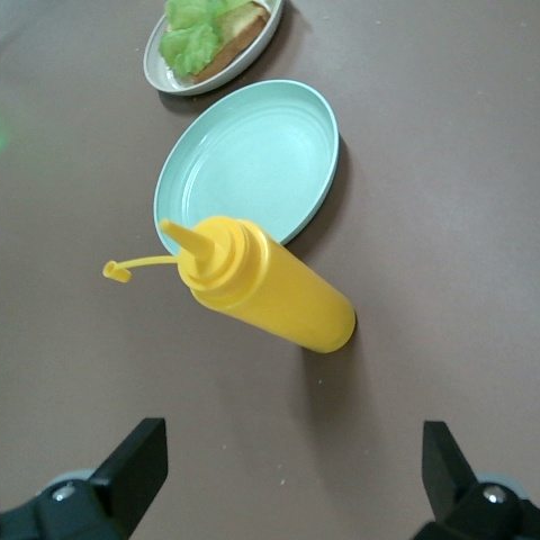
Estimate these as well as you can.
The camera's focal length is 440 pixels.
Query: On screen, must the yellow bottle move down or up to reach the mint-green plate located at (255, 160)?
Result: up
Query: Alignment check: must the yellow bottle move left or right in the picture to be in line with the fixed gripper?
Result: right
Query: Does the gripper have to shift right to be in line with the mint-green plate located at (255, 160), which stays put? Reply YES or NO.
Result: NO
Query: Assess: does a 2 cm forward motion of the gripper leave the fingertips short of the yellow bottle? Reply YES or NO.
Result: YES
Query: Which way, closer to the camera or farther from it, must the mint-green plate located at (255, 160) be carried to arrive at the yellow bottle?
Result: closer
